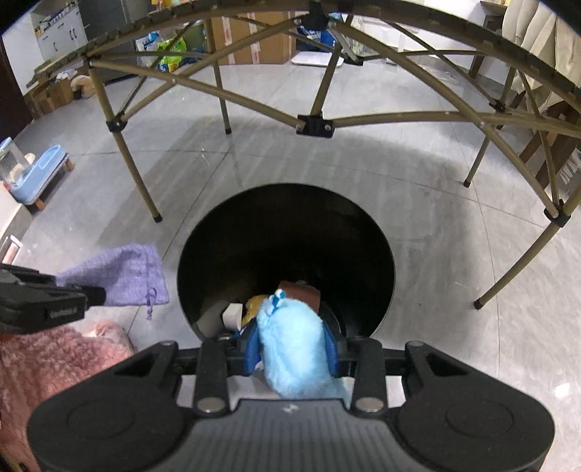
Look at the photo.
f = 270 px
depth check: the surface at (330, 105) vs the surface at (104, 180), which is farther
The surface at (330, 105).

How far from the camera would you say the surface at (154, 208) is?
626 mm.

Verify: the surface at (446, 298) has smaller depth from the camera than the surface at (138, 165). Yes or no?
Yes.

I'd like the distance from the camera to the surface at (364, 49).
1490 mm.

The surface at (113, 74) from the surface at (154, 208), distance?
2116 mm.

